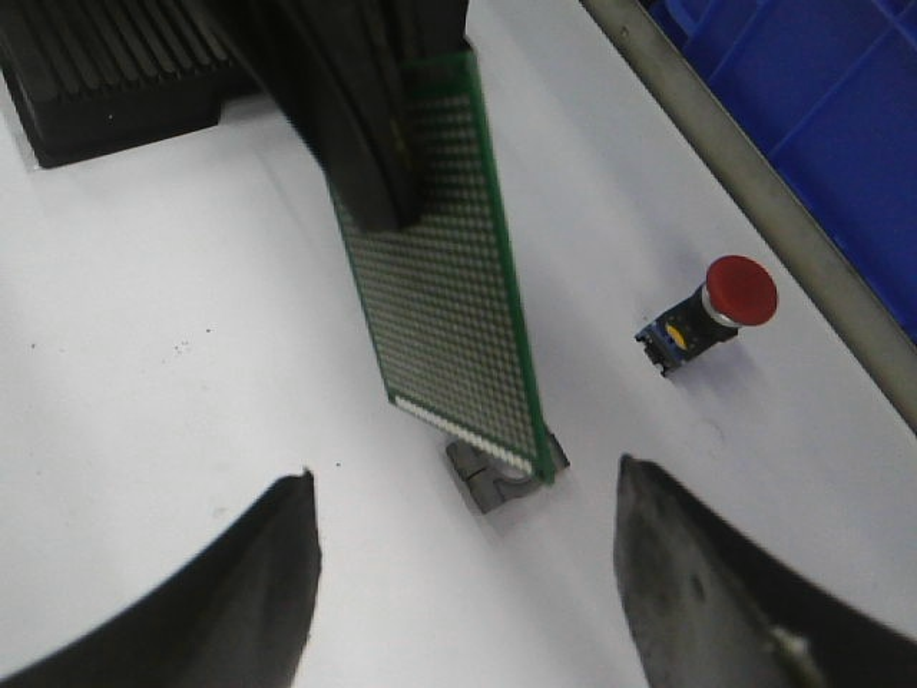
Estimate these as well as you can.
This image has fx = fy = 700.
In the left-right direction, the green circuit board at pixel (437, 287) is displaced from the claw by 0.7 centimeters to the left.
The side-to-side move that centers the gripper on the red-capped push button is 13.6 centimeters to the right.
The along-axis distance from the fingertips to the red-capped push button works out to 23.9 centimeters.
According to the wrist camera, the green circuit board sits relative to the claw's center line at 2.8 centimeters up.
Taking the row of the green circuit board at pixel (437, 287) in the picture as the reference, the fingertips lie below it.
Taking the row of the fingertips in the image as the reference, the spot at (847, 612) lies below it.
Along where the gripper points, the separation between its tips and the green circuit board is 3.9 centimeters.
